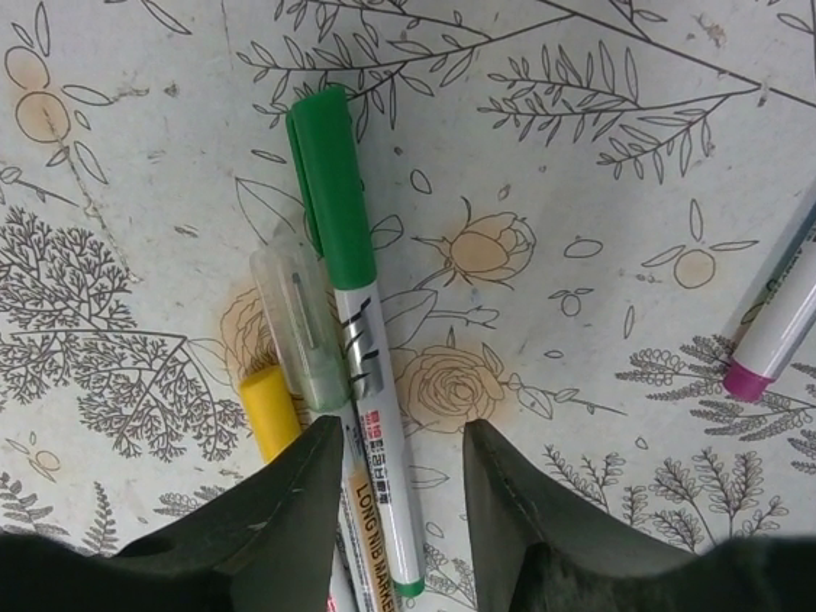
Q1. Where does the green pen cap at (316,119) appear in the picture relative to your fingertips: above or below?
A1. In the picture, the green pen cap at (316,119) is above the fingertips.

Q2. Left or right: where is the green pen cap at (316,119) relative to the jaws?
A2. I'd say left.

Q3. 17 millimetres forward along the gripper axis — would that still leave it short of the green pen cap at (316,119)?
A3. yes

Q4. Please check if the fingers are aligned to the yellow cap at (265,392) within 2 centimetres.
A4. no

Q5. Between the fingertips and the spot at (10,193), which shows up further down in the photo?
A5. The fingertips are further down in the photo.

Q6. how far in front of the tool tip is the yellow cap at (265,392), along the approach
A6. The yellow cap at (265,392) is 1.2 centimetres ahead.

